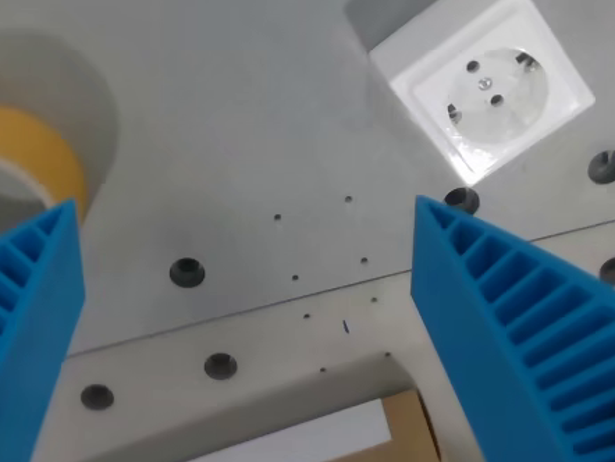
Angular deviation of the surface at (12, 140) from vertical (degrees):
1
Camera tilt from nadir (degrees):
29
